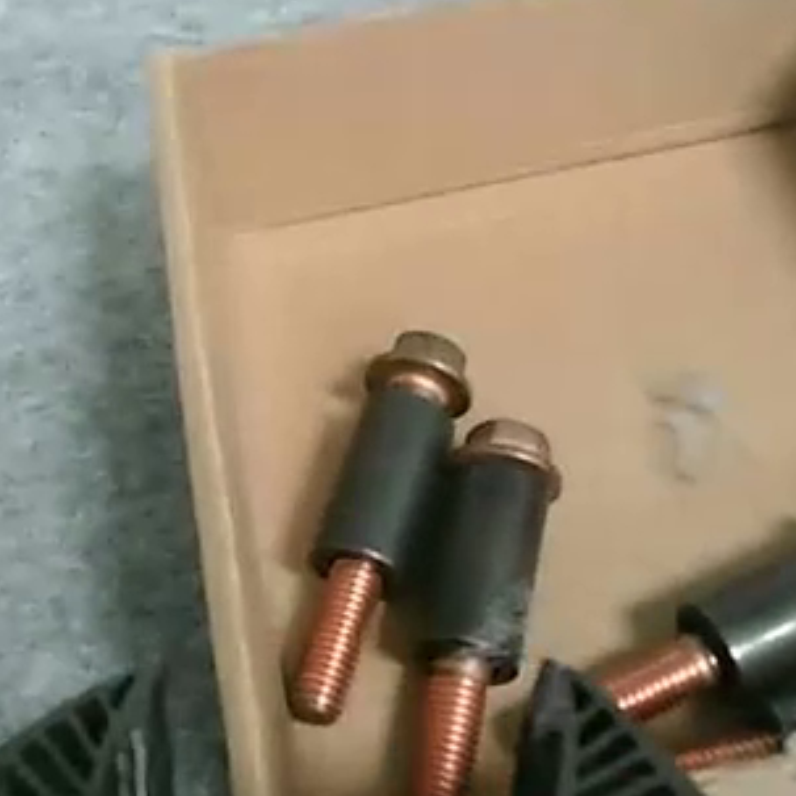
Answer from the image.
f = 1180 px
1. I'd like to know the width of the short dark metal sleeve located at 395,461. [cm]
~1.7 centimeters
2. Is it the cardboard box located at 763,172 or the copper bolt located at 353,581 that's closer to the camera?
The copper bolt
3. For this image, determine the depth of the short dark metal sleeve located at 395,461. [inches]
~8.2 inches
